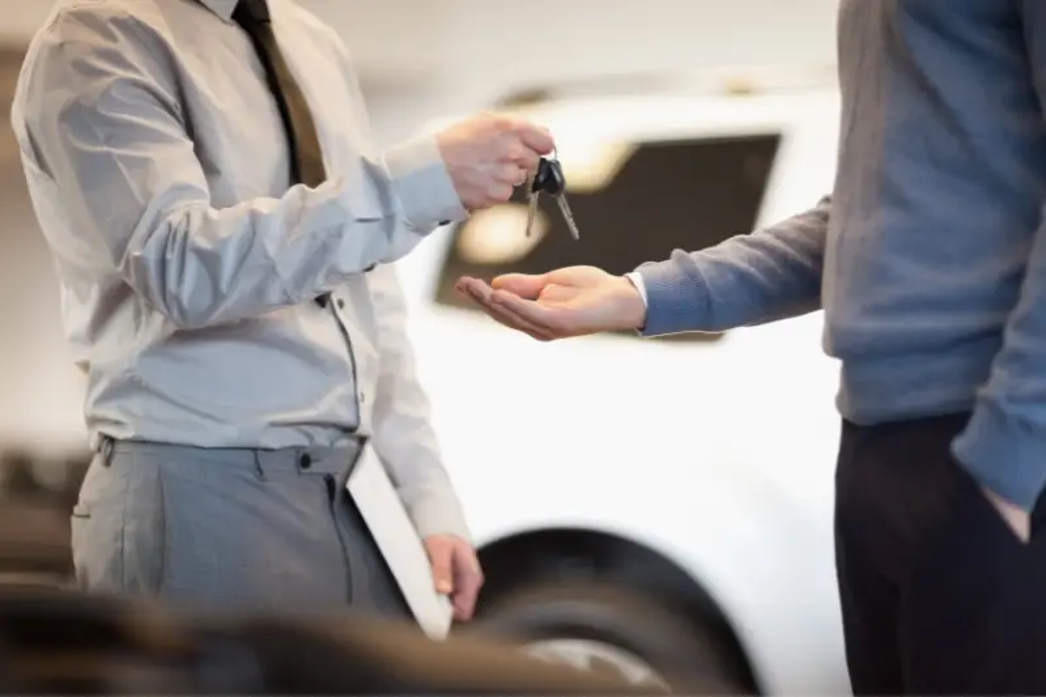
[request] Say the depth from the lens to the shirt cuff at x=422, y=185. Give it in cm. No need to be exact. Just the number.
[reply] 188
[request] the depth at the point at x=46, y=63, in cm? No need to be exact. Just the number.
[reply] 190
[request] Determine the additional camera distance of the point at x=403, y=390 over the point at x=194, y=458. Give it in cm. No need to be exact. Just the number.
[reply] 32
